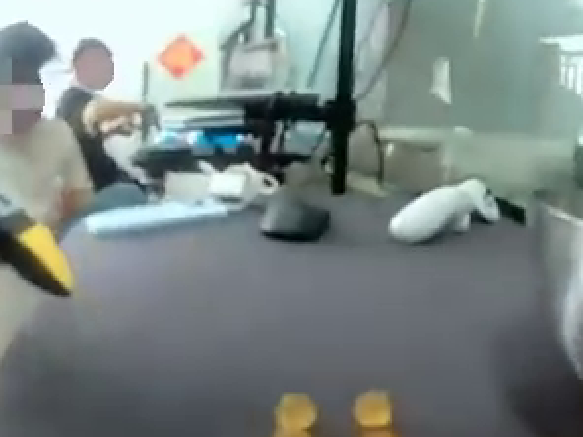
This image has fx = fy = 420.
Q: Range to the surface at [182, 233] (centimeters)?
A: Estimated at 42.8 centimeters.
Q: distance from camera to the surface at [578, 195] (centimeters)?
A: It's roughly 21.0 centimeters from the lens.
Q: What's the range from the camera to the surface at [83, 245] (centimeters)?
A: 38.7 centimeters.
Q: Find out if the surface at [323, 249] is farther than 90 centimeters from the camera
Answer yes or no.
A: No
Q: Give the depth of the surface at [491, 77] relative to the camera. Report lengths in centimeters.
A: Somewhere near 75.4 centimeters.
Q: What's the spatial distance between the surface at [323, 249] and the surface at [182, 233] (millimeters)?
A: Straight line: 154 millimeters.
